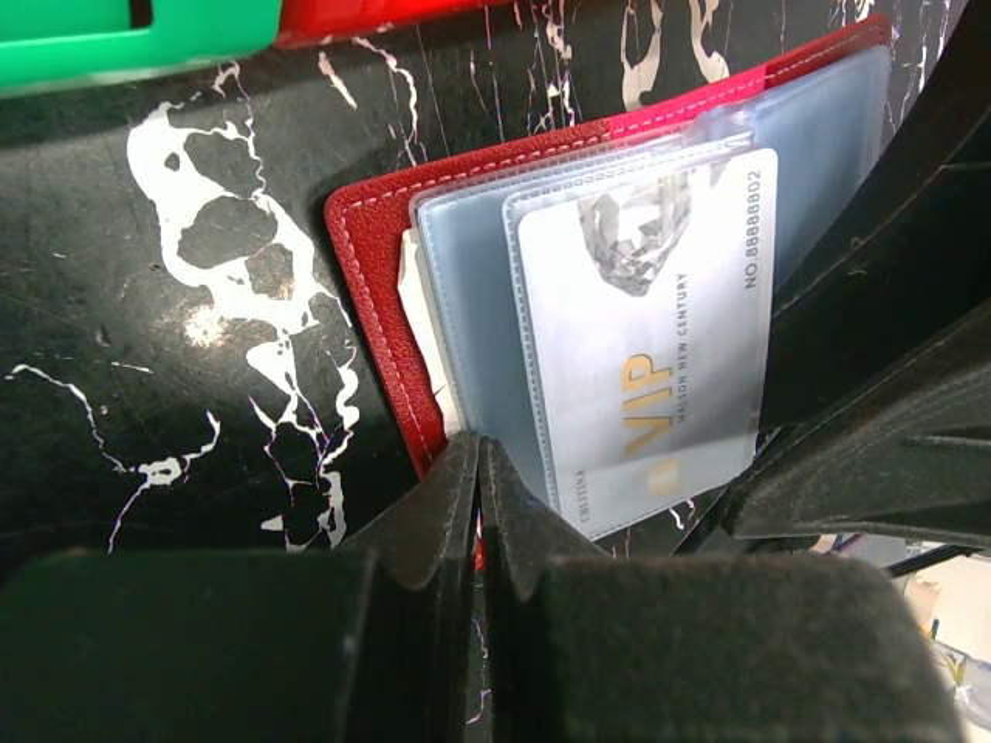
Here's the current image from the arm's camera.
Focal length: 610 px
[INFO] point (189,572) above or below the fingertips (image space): below
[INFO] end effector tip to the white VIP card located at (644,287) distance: 5.7 cm
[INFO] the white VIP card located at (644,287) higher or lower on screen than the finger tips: higher
